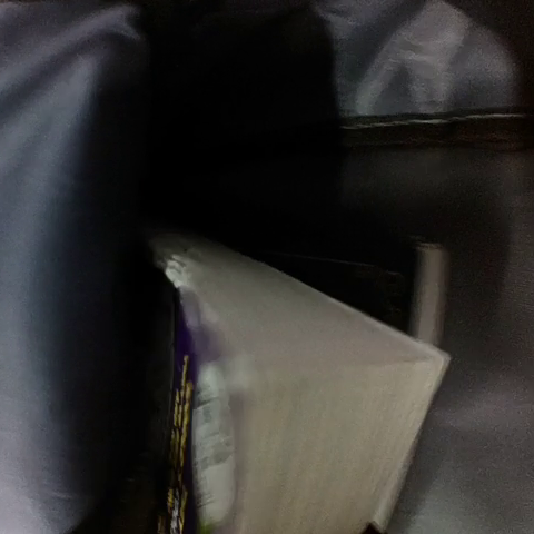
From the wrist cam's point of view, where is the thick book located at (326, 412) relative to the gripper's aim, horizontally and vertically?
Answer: right 1.1 centimeters and up 4.8 centimeters
